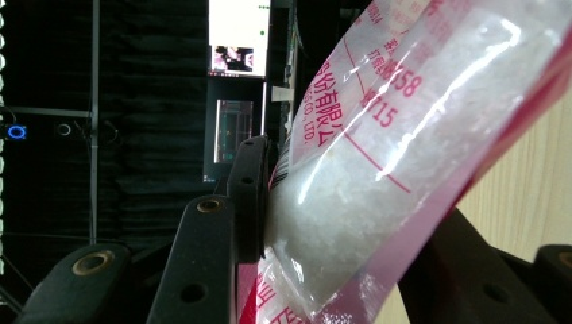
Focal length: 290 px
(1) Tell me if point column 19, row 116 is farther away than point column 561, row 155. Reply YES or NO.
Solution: YES.
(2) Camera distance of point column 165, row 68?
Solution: Around 2.08 m.
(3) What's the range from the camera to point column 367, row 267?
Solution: Around 0.07 m.
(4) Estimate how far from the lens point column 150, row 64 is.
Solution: Around 2.08 m.
